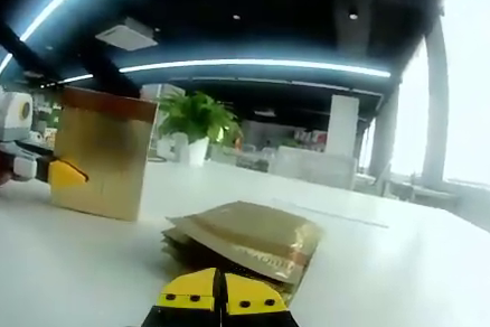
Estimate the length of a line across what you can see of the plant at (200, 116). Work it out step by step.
True size ≈ 29.6 cm
Edge pixels: (164, 118), (234, 115)
Size in the image = √((234 − 164)² + (118 − 115)²) = 70 px
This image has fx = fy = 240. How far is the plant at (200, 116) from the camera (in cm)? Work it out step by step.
Depth = focal length × true size ÷ size in the image = 240 × 29.6 ÷ 70 = 101.5 cm
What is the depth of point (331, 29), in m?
2.91
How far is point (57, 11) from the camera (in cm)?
267.3
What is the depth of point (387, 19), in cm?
224.9
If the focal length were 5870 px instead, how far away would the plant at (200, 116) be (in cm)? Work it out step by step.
Depth = focal length × true size ÷ size in the image = 5870 × 29.6 ÷ 70 = 2482.2 cm
